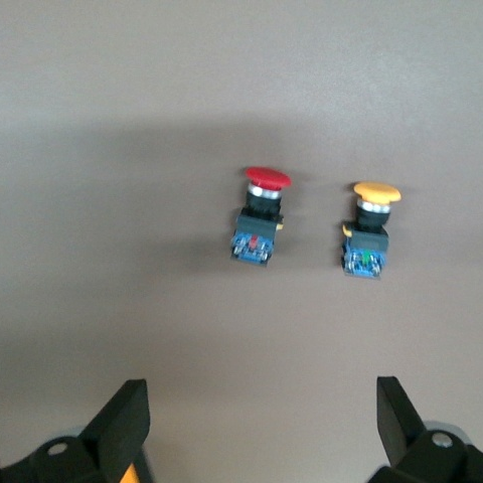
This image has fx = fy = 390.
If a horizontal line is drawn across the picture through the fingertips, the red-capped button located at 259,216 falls above it.
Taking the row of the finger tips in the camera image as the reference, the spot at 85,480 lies below it.
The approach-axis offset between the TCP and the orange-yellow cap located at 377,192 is 15.9 cm.
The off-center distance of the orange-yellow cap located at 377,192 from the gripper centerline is 8.4 cm to the right.
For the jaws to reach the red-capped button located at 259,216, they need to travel 1.2 cm to the left, 6.3 cm up and 16.8 cm forward.
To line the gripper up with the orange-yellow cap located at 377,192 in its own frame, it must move 8.2 cm up.
